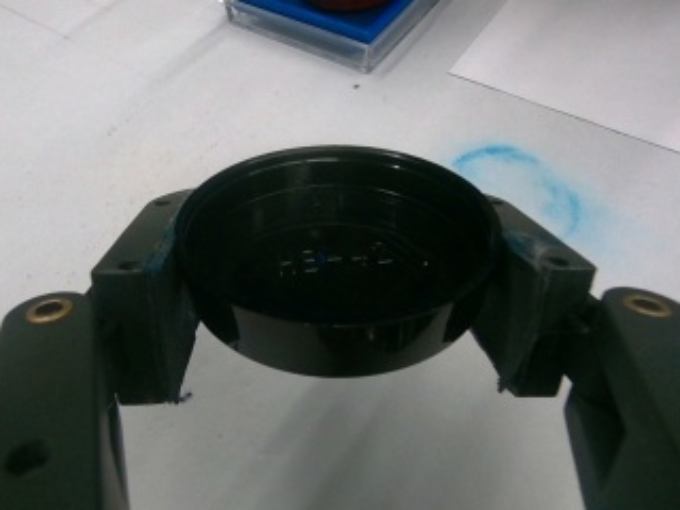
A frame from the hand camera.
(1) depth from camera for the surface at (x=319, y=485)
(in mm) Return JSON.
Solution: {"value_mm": 121}
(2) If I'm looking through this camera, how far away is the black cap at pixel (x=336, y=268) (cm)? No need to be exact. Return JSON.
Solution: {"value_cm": 10}
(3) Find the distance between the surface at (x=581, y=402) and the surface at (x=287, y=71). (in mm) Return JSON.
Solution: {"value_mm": 185}
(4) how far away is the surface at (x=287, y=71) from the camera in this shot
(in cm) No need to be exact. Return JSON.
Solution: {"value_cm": 21}
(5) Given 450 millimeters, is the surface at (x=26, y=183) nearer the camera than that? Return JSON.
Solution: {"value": true}
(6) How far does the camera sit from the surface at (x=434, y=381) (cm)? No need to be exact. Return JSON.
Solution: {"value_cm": 14}
